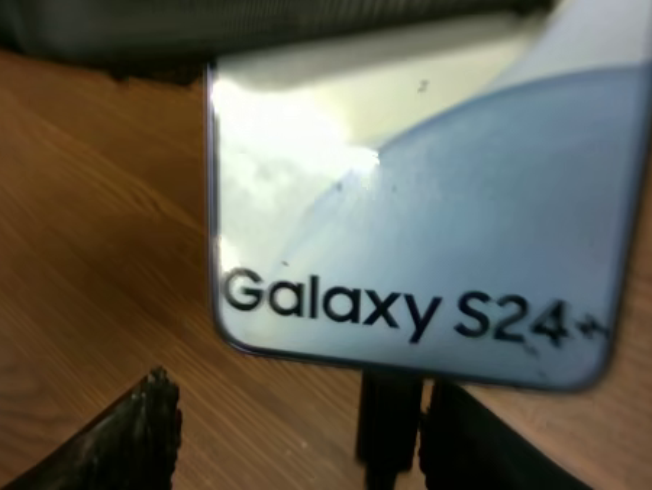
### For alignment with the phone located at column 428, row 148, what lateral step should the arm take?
17 millimeters right

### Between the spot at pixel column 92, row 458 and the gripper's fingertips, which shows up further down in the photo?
the spot at pixel column 92, row 458

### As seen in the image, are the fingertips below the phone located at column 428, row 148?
yes

